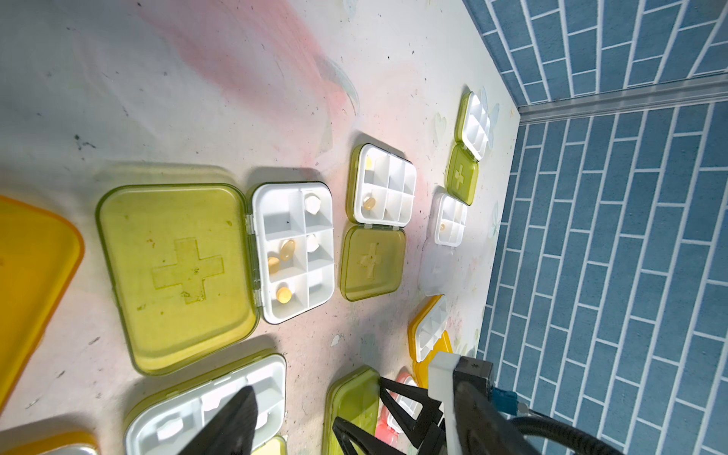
in gripper-cam coordinates, is the white tray at [284, 222] an up move or a down move?
Up.

Could you work out how far sideways the hand needs to shift to line up with the white tray at [284, 222]? Use mm.
Roughly 49 millimetres left.

What's the along-axis gap between the gripper tips and the white tray at [284, 222]? Use mm.
Still 102 millimetres.

